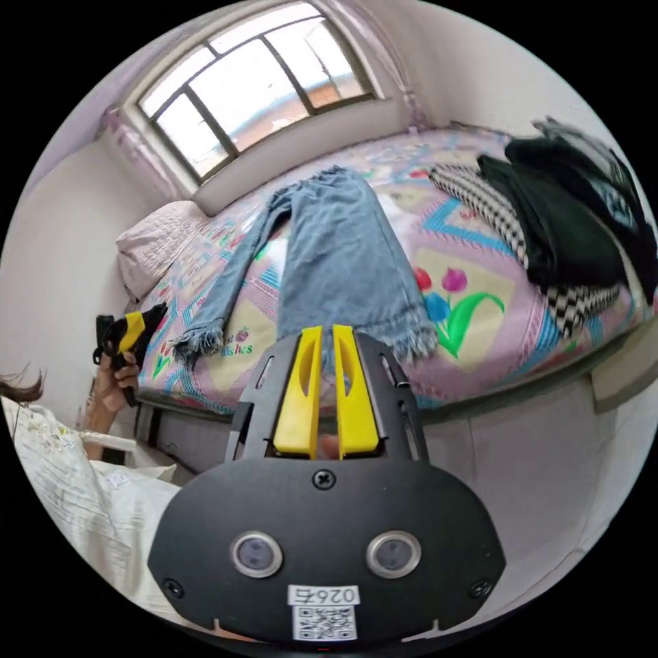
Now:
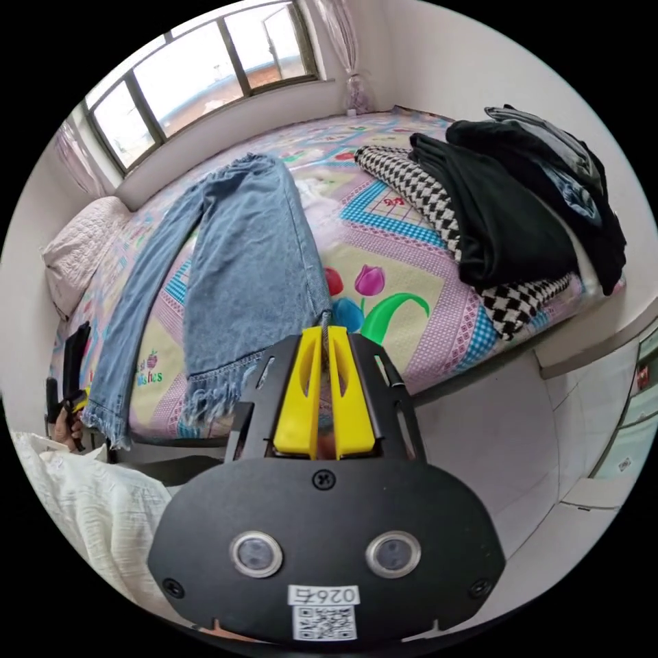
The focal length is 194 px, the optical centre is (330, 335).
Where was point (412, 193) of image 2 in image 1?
[484, 208]
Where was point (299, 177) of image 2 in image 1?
[381, 193]
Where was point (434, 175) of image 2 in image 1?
[500, 190]
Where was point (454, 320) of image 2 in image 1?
[525, 317]
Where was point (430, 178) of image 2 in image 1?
[497, 193]
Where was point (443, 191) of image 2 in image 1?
[509, 205]
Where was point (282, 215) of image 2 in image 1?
[369, 223]
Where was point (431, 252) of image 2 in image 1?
[503, 259]
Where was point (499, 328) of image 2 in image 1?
[561, 326]
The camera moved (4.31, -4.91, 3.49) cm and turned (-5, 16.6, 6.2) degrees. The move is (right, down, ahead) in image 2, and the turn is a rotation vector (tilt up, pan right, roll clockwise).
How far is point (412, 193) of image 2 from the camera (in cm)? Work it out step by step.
Same point in image 1: (484, 208)
Lens distortion: too large to triangulate
Depth by eye ~ 25.2 cm
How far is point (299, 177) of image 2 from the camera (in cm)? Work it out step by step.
Same point in image 1: (381, 193)
Lens distortion: too large to triangulate
Depth by eye ~ 40.7 cm
